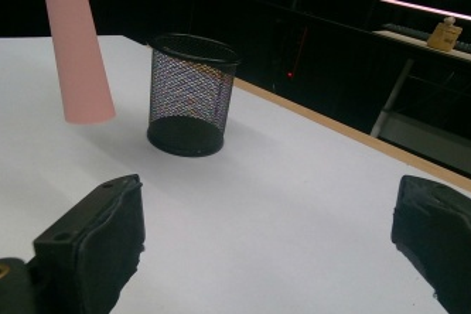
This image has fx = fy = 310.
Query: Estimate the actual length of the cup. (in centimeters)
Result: 12.4 cm.
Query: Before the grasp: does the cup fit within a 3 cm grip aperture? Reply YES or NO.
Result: NO.
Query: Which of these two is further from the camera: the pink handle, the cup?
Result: The cup.
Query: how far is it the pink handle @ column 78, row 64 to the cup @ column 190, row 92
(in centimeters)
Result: 11.1 cm.
